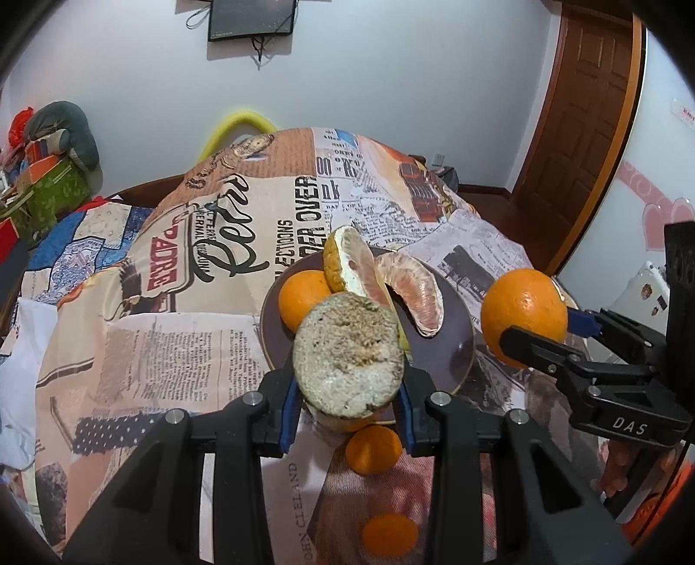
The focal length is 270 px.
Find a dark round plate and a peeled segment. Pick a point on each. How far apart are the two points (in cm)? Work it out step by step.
Dark round plate: at (445, 356), depth ≈ 21.9 cm
Peeled segment: at (404, 273), depth ≈ 26.6 cm
Difference across the image ≈ 8.0 cm
Depth difference = 26.6 - 21.9 = 4.7 cm
Distance = √(difference across the image² + depth difference²) = √(8.0² + 4.7²) = 9.3 cm
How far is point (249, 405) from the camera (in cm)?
7.2
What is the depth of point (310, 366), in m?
0.091
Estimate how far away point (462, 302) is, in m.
0.253
